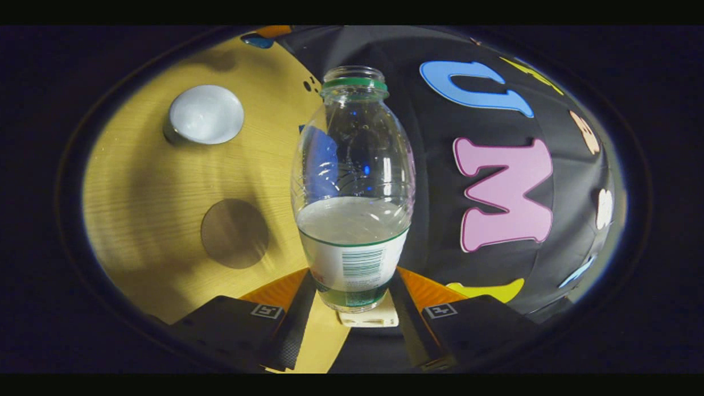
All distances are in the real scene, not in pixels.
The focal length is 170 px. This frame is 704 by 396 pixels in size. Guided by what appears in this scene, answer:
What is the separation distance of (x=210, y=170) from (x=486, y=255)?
649 millimetres

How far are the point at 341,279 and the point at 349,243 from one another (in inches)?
1.36

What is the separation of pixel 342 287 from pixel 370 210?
64 mm

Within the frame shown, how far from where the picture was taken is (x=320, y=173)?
7.7cm

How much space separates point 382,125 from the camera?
74mm

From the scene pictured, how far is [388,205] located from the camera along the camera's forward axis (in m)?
0.08

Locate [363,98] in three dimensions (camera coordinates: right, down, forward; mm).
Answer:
(6, -58, 72)

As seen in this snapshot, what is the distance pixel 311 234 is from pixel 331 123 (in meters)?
0.06

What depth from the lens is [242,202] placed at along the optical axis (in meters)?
0.18

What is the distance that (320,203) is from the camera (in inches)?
3.19

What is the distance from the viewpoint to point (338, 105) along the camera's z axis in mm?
73

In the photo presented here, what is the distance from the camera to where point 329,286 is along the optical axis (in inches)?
4.02

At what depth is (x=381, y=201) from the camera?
80 millimetres

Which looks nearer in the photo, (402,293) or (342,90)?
(342,90)

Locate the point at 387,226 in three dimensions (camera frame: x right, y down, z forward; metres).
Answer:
(0.017, 0.016, 0.083)

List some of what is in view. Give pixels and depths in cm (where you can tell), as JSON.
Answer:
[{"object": "capless bottle", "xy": [354, 188], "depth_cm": 7.7}, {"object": "teacup", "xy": [205, 115]}]
